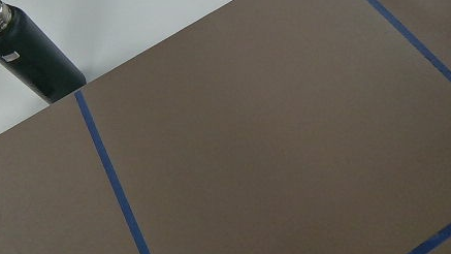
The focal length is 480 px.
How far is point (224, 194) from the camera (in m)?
0.54
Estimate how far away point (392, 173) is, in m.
0.52
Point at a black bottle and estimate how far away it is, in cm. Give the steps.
Pixel: (6, 33)
Endpoints: (2, 63), (37, 28)
Size in pixels = √((37 - 2)² + (63 - 28)²) = 49 px
Actual size ≈ 6.5 cm
Distance from the camera = focal length × actual size / size in pixels = 480 × 6.5 / 49 = 63.7 cm
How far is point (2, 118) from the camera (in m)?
0.77
